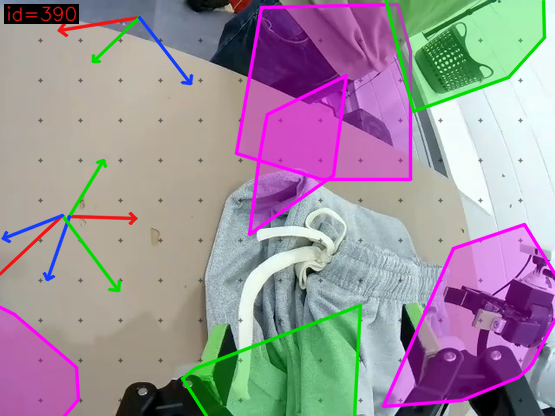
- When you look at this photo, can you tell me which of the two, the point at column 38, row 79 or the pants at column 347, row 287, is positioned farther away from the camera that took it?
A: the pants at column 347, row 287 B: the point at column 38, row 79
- A
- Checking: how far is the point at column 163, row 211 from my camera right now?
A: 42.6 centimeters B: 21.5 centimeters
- B
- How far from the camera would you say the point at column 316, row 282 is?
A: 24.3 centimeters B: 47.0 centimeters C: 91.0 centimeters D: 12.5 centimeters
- A
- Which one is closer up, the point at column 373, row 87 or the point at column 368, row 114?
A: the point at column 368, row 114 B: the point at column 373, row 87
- A
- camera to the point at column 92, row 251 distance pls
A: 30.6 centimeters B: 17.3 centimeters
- B
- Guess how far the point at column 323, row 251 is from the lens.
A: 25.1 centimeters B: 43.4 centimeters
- A
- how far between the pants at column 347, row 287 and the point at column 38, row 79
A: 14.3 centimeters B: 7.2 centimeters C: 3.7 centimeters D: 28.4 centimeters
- D
